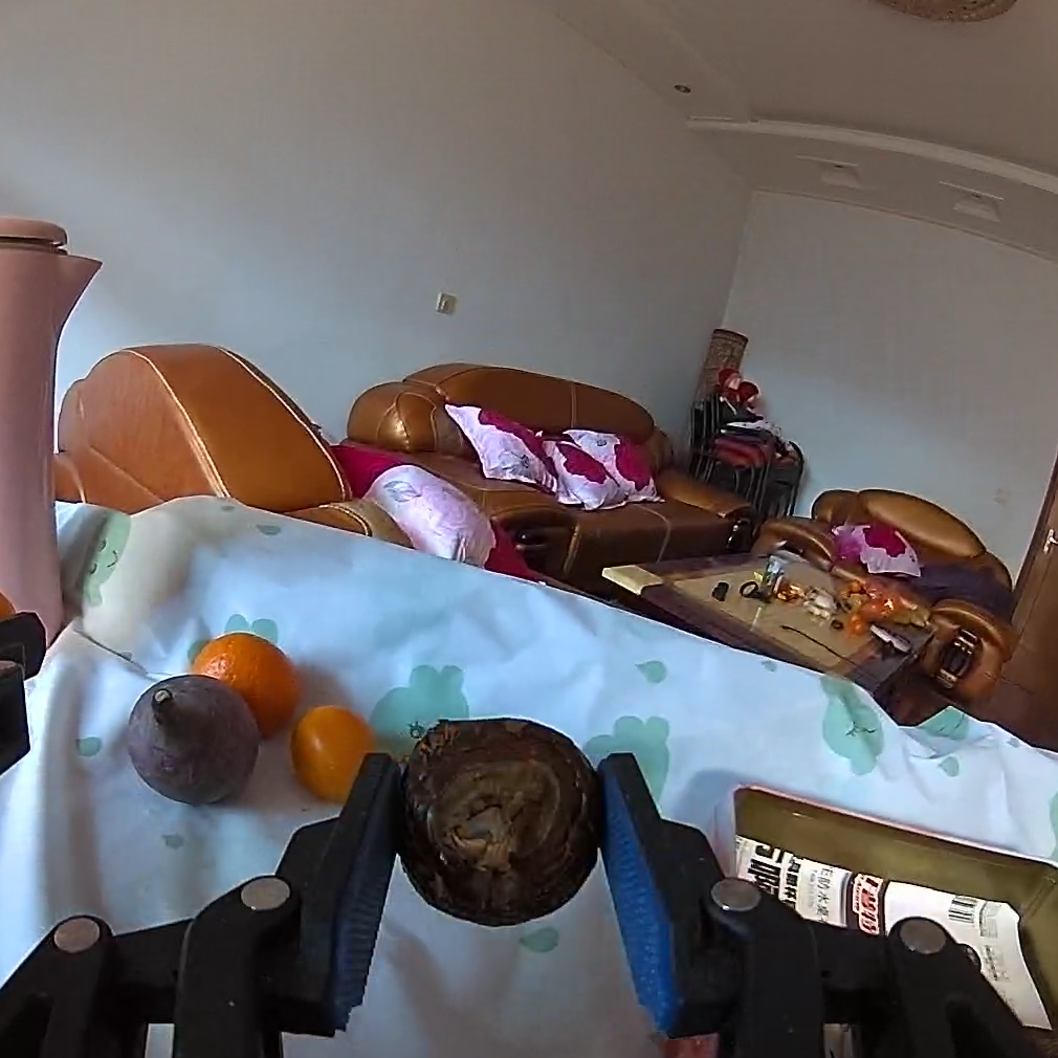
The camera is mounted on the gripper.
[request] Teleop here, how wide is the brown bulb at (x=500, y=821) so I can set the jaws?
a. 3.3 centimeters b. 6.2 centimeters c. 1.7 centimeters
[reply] a.
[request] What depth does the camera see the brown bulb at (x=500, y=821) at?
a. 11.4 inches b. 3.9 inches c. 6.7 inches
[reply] b.
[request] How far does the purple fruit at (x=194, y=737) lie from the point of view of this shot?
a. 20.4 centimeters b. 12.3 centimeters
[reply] a.
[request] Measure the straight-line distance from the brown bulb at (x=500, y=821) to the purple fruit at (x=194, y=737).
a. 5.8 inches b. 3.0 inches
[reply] a.
